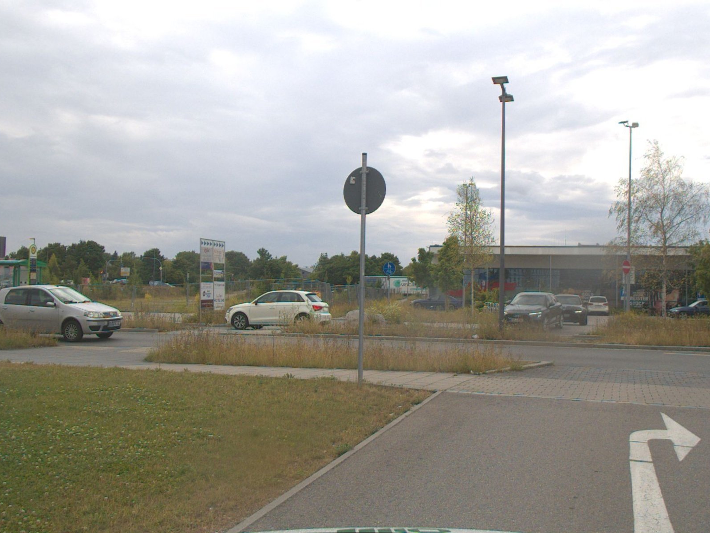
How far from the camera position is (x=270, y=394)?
28.8 ft

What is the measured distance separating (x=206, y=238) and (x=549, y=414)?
24460mm

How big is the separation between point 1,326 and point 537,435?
14.0 metres

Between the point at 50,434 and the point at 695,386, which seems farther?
the point at 695,386

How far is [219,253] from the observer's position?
104ft

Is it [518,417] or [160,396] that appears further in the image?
[160,396]

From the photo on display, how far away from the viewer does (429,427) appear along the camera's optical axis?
7178mm

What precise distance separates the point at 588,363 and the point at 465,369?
13.4 feet

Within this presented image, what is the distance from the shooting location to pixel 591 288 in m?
76.1

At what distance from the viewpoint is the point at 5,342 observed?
649 inches

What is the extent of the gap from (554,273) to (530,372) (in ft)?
219

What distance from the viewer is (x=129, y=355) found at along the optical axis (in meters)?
15.5

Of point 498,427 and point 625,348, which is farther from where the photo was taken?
point 625,348

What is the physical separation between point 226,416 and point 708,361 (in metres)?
12.3

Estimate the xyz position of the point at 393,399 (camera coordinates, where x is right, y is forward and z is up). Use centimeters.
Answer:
(47, 883, -155)

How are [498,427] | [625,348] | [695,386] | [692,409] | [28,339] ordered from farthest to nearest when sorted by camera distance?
1. [625,348]
2. [28,339]
3. [695,386]
4. [692,409]
5. [498,427]

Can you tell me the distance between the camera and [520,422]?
24.6 feet

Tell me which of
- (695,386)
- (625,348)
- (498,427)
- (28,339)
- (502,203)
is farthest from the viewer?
(502,203)

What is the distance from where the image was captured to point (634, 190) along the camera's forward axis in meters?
32.8

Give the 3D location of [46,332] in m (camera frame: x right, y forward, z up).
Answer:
(-7.62, 17.72, -1.54)

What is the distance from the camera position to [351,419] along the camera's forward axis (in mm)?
7696

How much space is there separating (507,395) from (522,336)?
11.0 m

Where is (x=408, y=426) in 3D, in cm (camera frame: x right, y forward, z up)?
(53, 710, -151)
